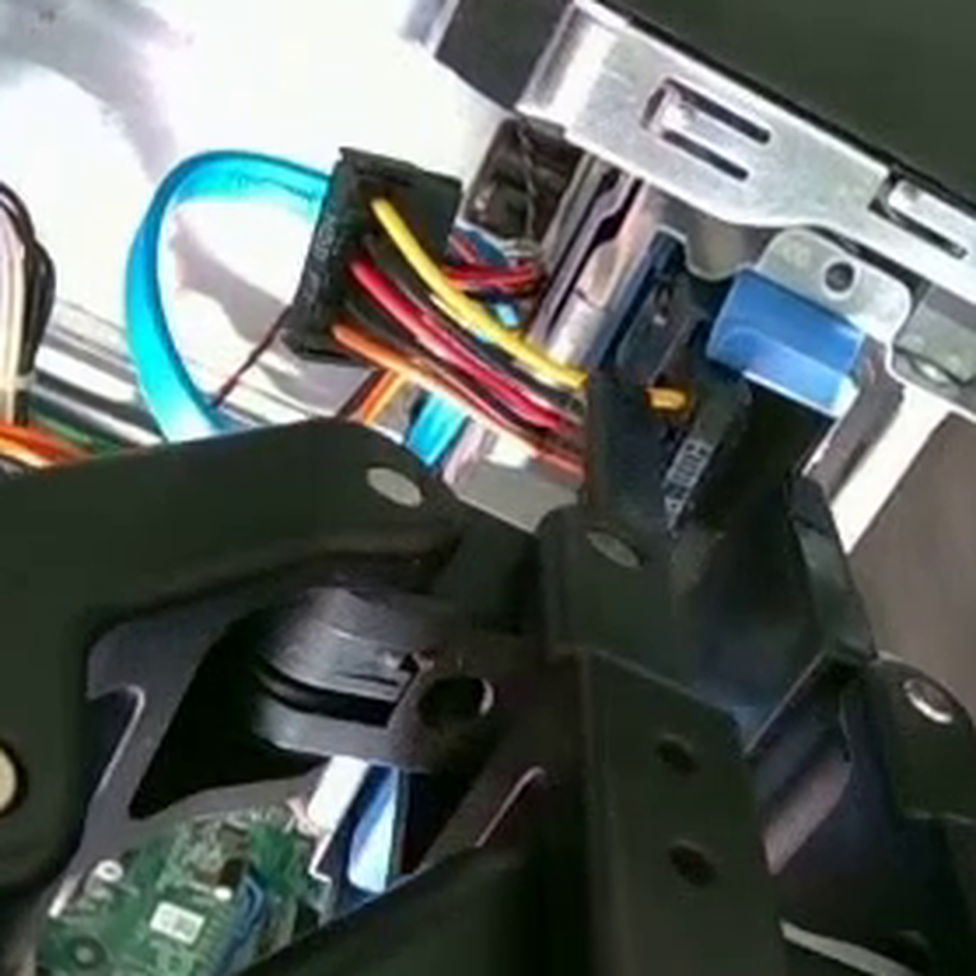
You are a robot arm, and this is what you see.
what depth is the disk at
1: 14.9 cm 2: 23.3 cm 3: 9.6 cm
1
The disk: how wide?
1.0 cm.
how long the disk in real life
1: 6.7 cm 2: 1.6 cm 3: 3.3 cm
2
